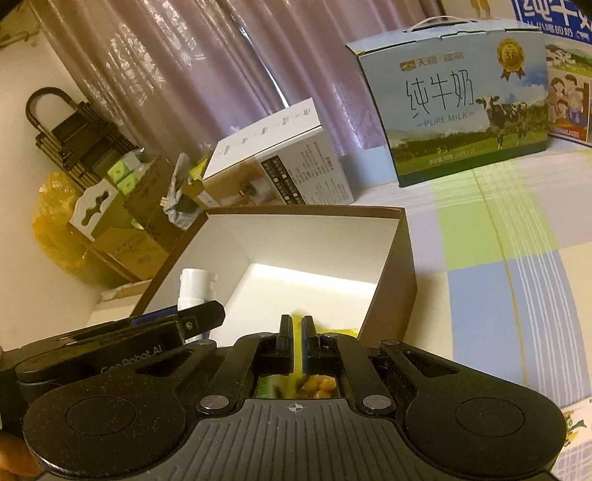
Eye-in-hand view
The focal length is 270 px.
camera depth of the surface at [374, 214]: 20.8 centimetres
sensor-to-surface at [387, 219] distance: 20.4 centimetres
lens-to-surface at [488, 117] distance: 26.0 centimetres
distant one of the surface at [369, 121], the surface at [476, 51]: The surface at [369, 121]
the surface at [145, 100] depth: 117.7 centimetres
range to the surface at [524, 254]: 22.3 centimetres
